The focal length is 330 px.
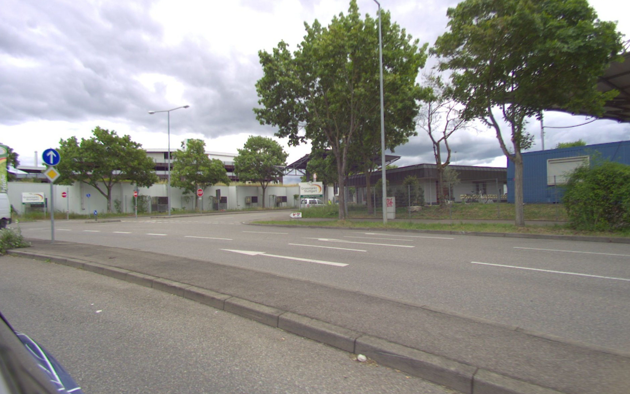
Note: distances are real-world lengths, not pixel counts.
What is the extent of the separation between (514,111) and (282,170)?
47.3m

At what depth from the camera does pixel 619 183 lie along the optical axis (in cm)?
1098

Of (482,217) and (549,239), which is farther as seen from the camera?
(482,217)

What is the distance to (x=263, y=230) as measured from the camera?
19.0m

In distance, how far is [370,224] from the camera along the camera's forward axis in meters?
19.1

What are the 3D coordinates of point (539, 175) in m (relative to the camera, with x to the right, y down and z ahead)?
(12.70, -1.19, 19.04)

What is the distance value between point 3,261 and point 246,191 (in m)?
52.2

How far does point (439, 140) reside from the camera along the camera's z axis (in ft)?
73.6

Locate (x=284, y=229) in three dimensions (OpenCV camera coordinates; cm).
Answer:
(-182, 186, 1957)

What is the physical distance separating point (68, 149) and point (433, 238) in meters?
43.3

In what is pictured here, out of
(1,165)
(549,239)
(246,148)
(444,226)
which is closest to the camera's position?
(549,239)

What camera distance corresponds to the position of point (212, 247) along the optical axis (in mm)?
11072

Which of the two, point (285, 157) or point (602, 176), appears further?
point (285, 157)

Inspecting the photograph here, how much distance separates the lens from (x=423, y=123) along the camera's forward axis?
70.0 ft

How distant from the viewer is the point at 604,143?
16630 millimetres

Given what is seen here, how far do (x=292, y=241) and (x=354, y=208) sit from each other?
1876 centimetres

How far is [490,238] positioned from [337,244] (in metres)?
5.90

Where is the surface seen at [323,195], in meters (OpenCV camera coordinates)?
(0.77, -0.08, 29.30)

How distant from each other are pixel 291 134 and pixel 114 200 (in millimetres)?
33073

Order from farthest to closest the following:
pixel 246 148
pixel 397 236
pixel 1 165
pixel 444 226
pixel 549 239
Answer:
pixel 246 148 → pixel 1 165 → pixel 444 226 → pixel 397 236 → pixel 549 239

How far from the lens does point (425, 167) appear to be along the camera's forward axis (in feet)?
92.0

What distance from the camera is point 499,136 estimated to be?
1396 cm
